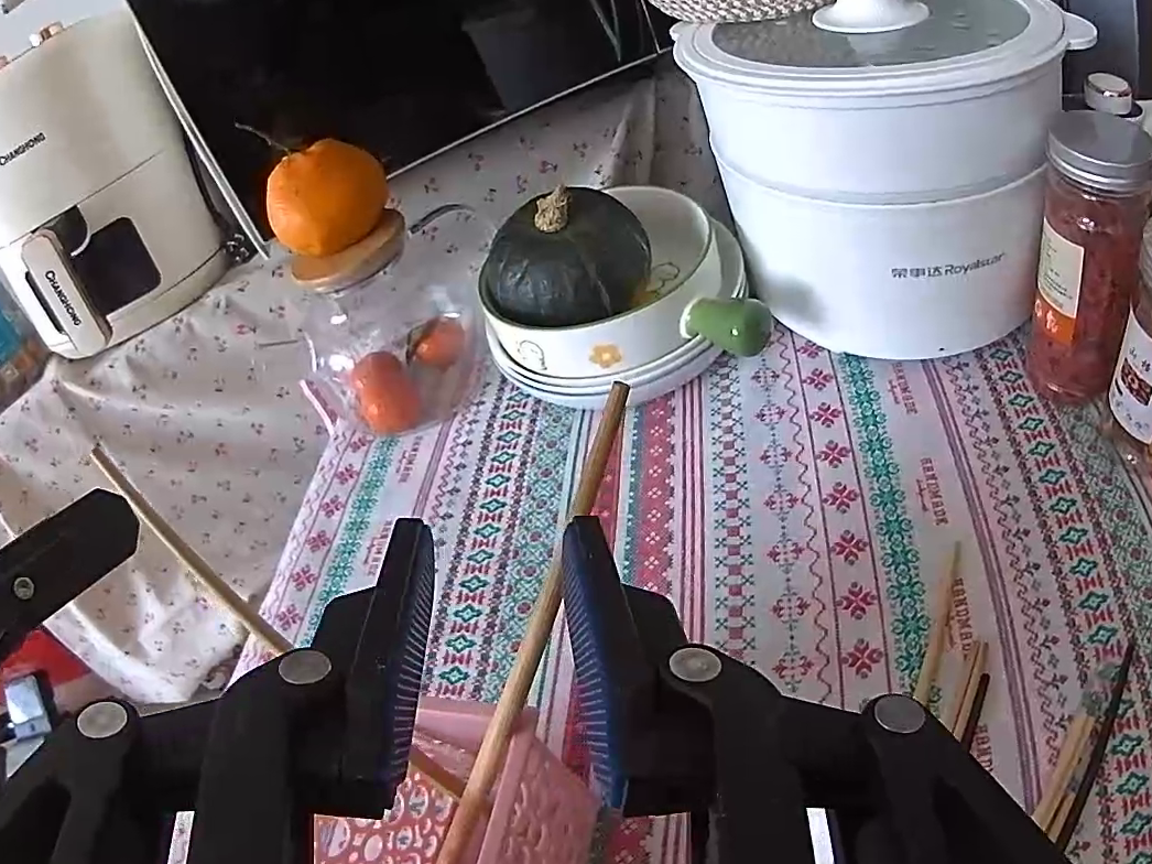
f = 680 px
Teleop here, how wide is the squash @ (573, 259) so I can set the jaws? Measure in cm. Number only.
10
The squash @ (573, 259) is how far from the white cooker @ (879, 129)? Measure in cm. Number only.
18
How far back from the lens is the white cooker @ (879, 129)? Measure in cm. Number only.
25
